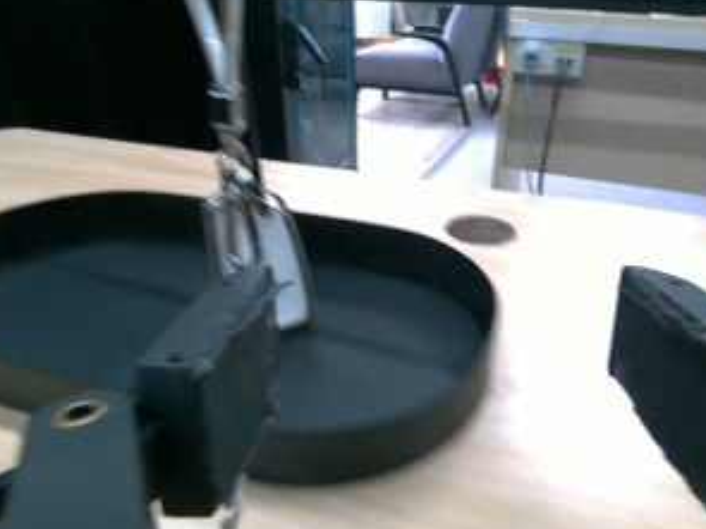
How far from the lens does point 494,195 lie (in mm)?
419

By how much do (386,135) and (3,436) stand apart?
2926 millimetres

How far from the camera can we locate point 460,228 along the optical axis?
1.189 feet

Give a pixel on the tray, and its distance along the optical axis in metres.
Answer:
(400, 427), 0.170 metres

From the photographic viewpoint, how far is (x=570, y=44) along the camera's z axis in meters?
1.25

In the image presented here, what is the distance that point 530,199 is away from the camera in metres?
0.41

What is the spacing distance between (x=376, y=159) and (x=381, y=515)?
252.2 cm

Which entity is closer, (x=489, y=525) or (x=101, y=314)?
(x=489, y=525)

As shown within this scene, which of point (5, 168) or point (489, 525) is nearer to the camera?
point (489, 525)

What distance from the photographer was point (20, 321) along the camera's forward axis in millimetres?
275

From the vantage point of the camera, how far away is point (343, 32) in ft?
6.08

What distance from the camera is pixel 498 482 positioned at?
0.587 ft

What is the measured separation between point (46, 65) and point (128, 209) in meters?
1.23

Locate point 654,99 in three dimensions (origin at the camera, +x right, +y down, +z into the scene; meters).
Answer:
(0.740, -0.406, 1.212)

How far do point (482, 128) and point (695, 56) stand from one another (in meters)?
2.03

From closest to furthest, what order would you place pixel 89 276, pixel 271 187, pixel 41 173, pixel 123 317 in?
pixel 123 317 < pixel 89 276 < pixel 271 187 < pixel 41 173

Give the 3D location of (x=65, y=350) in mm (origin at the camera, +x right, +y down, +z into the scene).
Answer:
(-132, 40, 253)

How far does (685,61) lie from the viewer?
3.782ft

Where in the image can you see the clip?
[245, 219]
